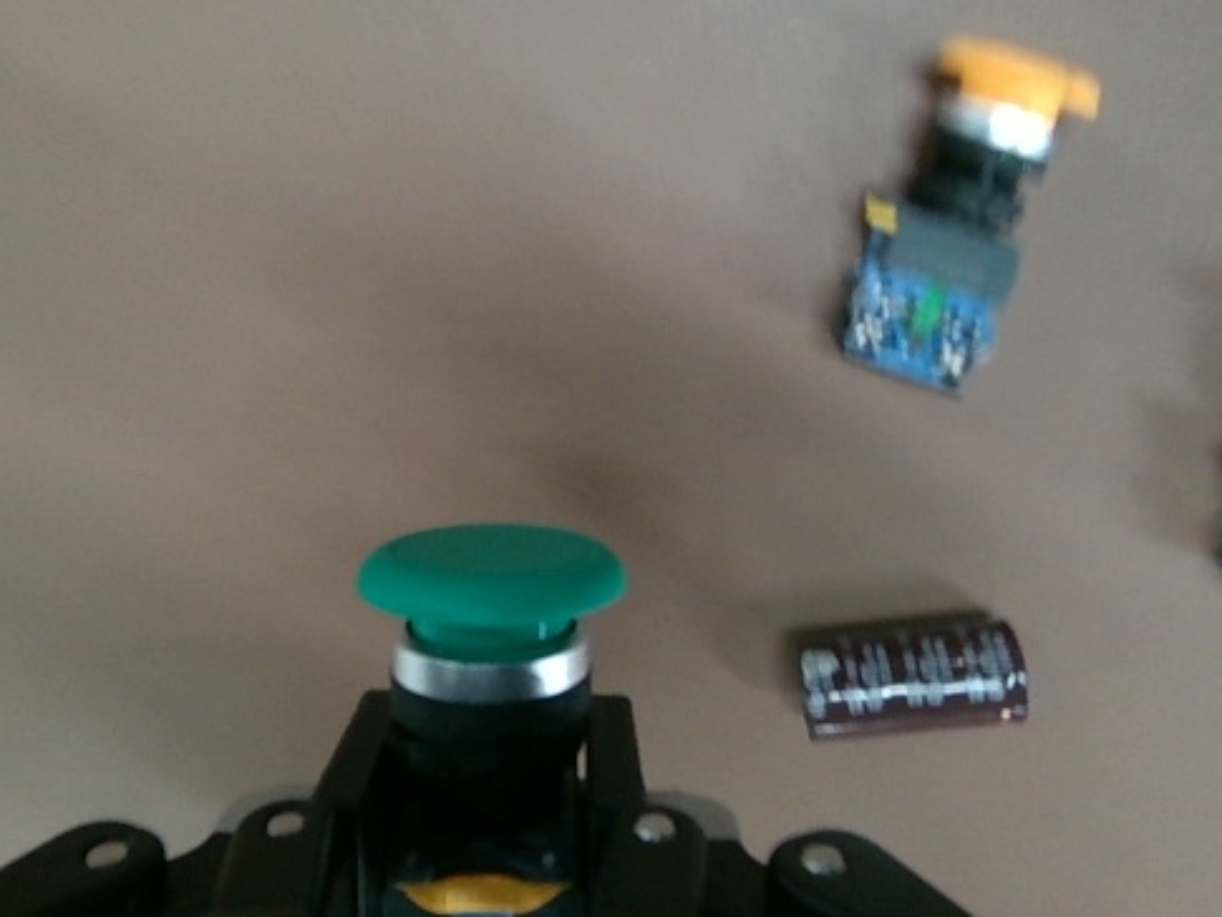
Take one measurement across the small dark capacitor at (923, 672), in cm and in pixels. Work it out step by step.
Physical span ≈ 6.2 cm
Edge pixels: (799, 683), (1025, 663)
Span in pixels = √((1025 - 799)² + (683 - 663)²) = 227 px
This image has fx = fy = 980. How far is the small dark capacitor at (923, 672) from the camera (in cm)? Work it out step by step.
Distance = focal length × physical span / span in pixels = 980 × 6.2 / 227 = 26.8 cm
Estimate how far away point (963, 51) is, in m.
0.23
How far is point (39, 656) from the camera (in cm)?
33.1
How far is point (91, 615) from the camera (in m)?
0.32
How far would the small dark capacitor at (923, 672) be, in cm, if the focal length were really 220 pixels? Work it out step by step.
Distance = focal length × physical span / span in pixels = 220 × 6.2 / 227 = 6.0 cm
